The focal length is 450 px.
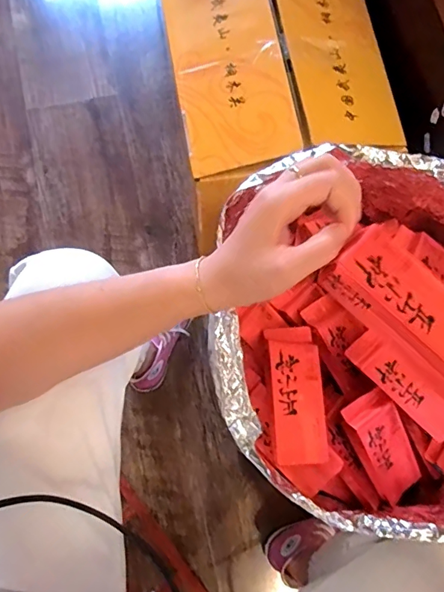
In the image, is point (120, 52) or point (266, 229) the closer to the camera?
point (266, 229)

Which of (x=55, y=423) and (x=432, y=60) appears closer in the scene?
(x=55, y=423)

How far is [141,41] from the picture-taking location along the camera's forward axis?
1027 millimetres

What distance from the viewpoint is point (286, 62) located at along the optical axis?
62.2cm

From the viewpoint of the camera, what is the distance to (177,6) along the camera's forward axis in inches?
26.87

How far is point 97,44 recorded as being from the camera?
3.363 ft

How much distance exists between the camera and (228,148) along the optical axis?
1.992ft

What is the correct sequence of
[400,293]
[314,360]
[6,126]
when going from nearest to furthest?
1. [400,293]
2. [314,360]
3. [6,126]

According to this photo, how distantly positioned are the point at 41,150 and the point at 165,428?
0.615m

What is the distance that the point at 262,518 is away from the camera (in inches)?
31.50

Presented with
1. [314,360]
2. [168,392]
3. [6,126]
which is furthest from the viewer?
[6,126]

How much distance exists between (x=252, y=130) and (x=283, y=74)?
0.089 meters

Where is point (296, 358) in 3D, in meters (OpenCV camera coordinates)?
(0.078, 0.065, 0.471)

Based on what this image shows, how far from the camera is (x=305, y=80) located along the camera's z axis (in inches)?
24.49

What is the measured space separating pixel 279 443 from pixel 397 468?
0.153 meters

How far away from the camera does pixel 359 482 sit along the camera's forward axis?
0.506 m

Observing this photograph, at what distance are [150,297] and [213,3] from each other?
21.21 inches

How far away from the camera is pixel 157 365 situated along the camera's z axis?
76.8 cm

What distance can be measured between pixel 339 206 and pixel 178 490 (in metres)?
0.656

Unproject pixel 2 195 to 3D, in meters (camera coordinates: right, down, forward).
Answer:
(-0.442, -0.203, 0.913)

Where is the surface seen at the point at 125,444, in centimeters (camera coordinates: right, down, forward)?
(-17.5, 26.9, 82.2)

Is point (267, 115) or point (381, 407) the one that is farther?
point (267, 115)

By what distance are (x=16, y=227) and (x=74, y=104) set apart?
30.2cm
